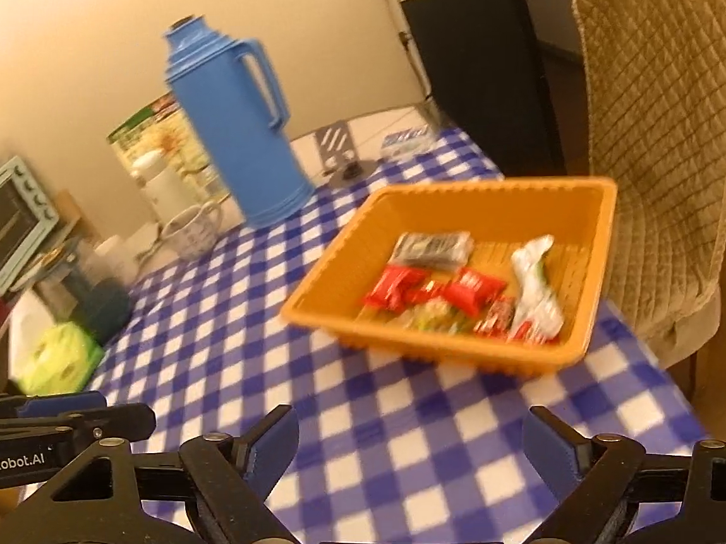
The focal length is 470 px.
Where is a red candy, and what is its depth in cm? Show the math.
Location: (396, 278)
Endpoints: (380, 309), (408, 267)
Apparent size = sqrt((408 - 380)^2 + (309 - 267)^2) = 50 px
True size: about 5.2 cm
Depth = focal length * true size / apparent size = 470 * 5.2 / 50 = 48.9 cm
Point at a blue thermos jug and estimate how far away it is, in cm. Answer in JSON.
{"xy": [210, 79], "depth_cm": 57.7}
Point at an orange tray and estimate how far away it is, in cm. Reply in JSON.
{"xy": [501, 212], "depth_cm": 47.8}
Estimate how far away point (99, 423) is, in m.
0.182
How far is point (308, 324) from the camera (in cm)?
40.8
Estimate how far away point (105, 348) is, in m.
0.648
